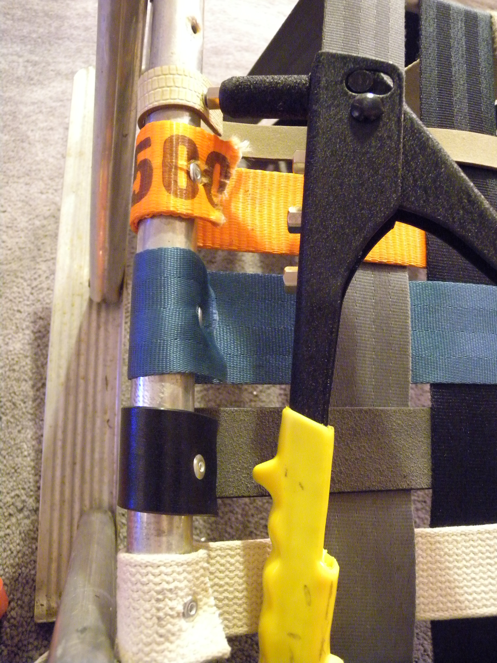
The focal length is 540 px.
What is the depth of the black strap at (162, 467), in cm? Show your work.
Opposite edges: (167, 410), (167, 514)
Physical size ≈ 4.1 cm
Size in pixels = 514 − 410 = 104 px
Distance = focal length × physical size ÷ size in pixels = 540 × 4.1 ÷ 104 = 21.3 cm
